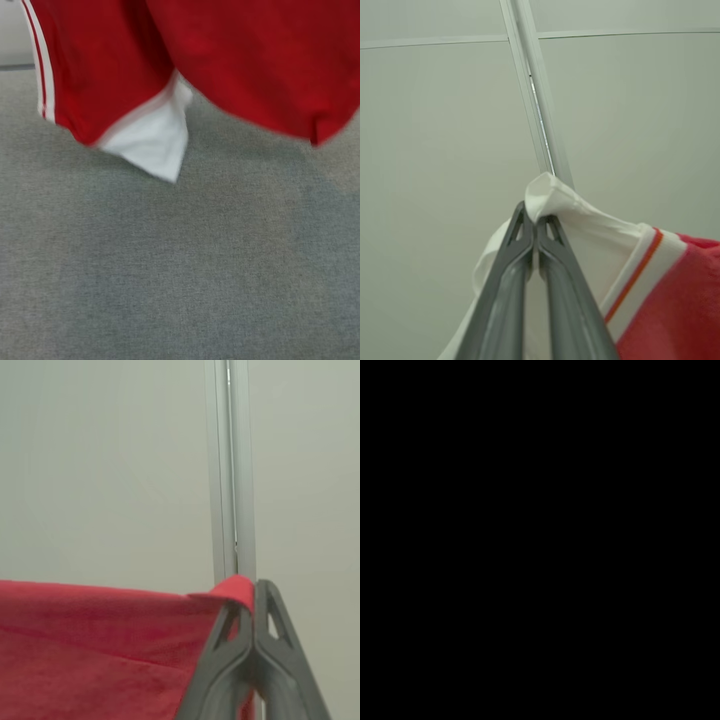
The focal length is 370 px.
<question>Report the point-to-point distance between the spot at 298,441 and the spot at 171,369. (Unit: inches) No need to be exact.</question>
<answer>A string stretched from the spot at 298,441 to the spot at 171,369 would measure 11 inches.</answer>
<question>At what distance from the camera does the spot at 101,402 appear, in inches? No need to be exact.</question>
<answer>The spot at 101,402 lies at roughly 29 inches from the camera.</answer>
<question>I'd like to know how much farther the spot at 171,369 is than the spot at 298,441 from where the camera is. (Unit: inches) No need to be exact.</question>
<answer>The camera's distance to the spot at 171,369 is greater than its distance to the spot at 298,441 by 4 inches.</answer>
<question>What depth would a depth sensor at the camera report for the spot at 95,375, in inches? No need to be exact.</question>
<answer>The camera sees the spot at 95,375 at a depth of 29 inches.</answer>
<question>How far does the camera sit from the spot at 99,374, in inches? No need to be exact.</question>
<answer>The z-distance from the camera to the spot at 99,374 is 29 inches.</answer>
